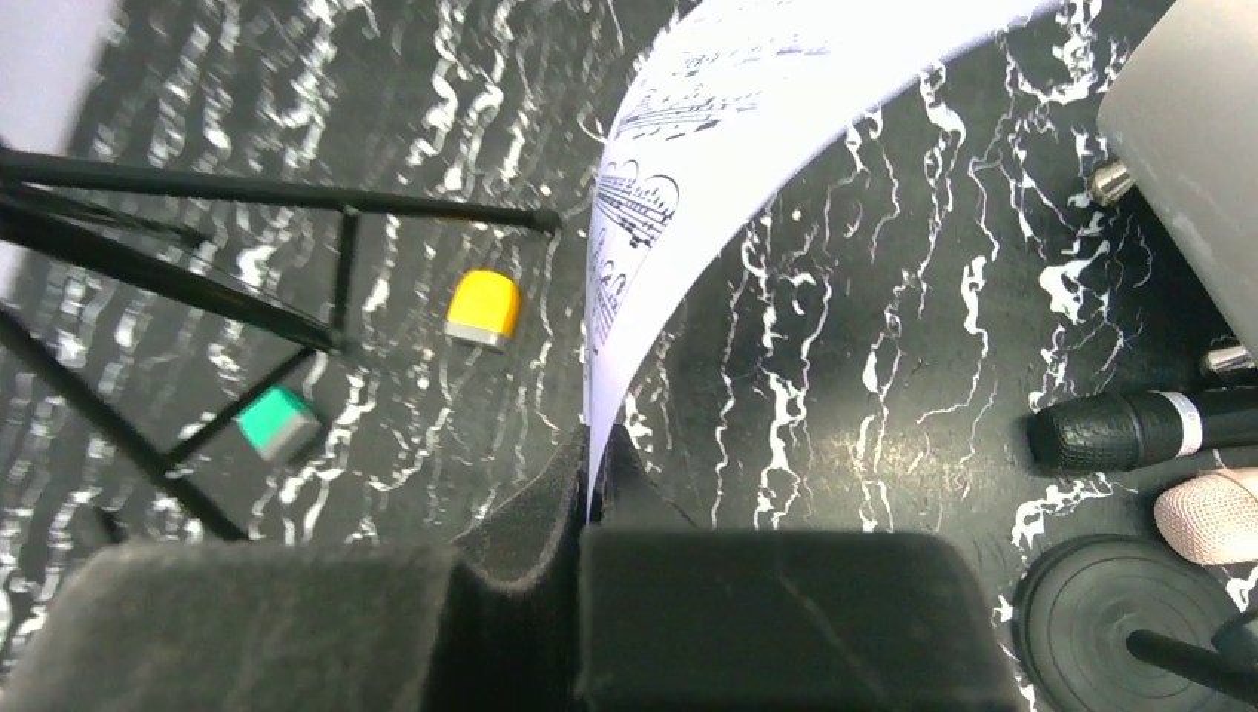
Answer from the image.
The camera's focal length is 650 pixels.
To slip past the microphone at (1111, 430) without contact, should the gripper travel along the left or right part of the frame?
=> Left
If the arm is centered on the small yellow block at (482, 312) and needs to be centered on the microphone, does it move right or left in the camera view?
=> Right
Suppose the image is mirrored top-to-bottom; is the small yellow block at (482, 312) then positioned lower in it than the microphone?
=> Yes
